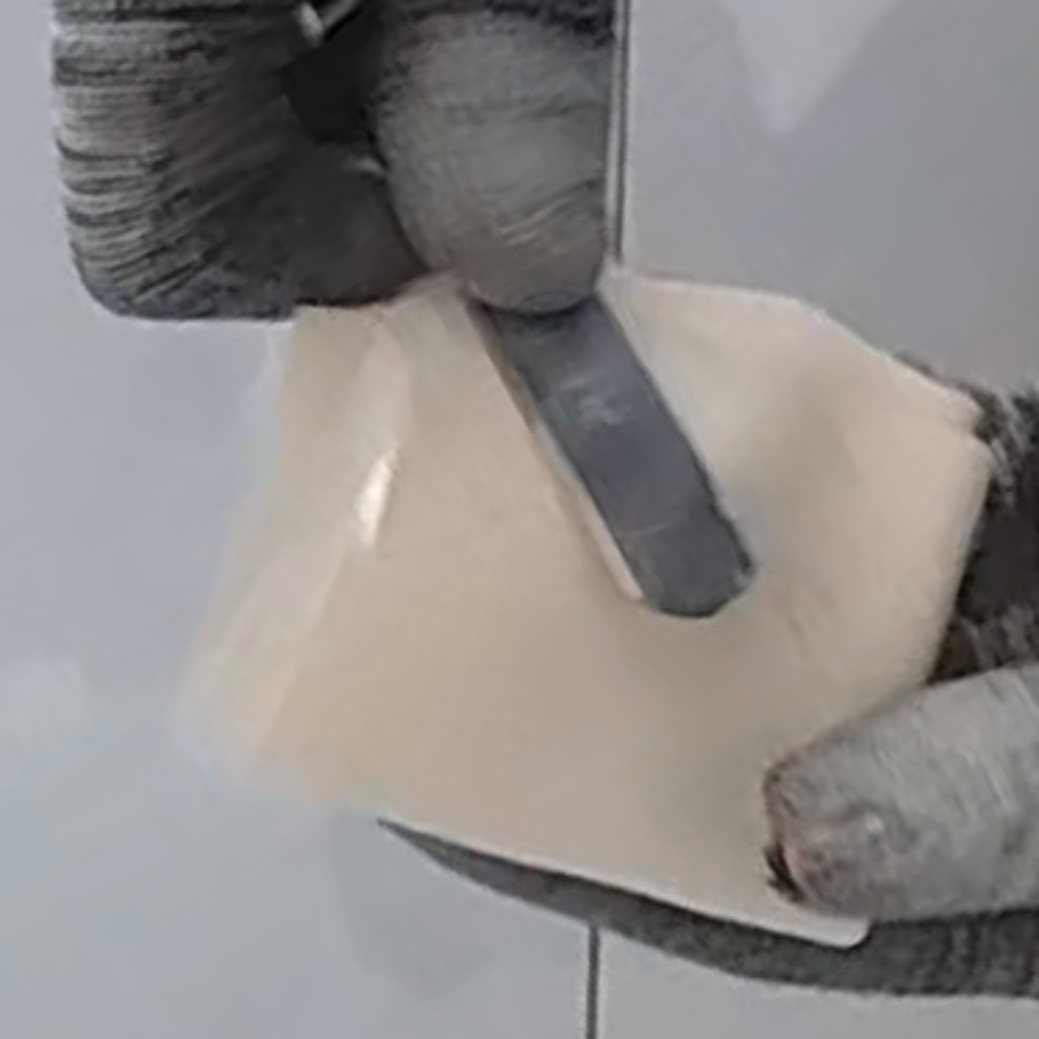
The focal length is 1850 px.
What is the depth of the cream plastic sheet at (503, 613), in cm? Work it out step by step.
Edges: (264, 473), (934, 660)
Physical span ≈ 6.9 cm
Span in the image = √((934 − 264)² + (660 − 473)²) = 696 px
Distance from the camera = focal length × physical span ÷ span in the image = 1850 × 6.9 ÷ 696 = 18.3 cm
